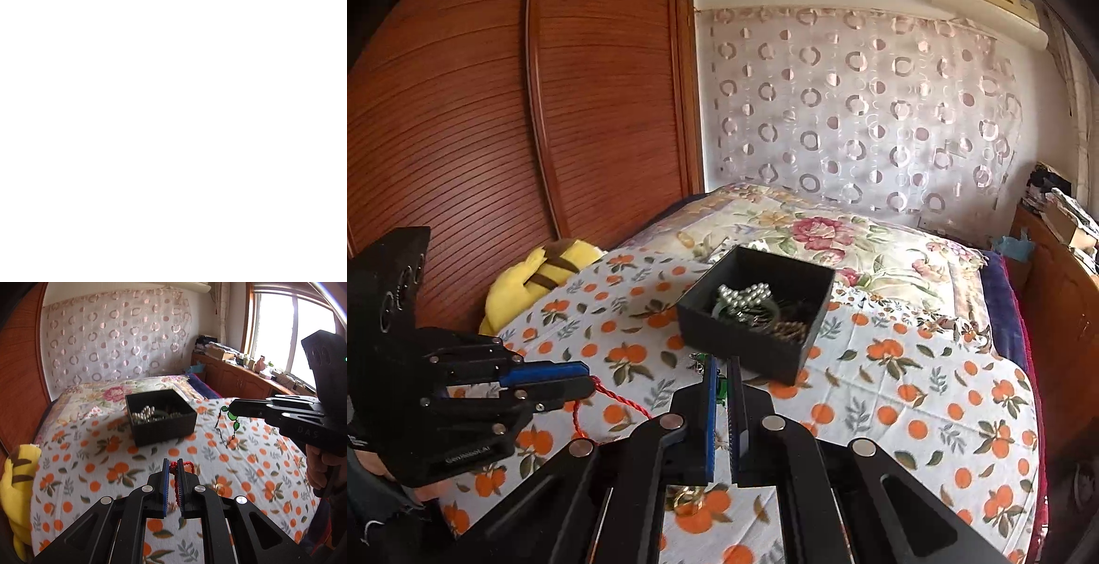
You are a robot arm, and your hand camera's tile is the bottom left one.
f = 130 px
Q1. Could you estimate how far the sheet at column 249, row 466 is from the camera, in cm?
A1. 23.2 centimetres, roughly.

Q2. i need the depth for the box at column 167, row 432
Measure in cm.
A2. It's roughly 25.8 centimetres from the lens.

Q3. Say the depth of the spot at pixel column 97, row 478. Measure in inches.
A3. Roughly 7.5 inches.

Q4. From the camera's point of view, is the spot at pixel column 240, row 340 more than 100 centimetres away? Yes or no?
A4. yes

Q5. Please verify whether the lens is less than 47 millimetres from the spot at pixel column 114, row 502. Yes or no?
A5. no

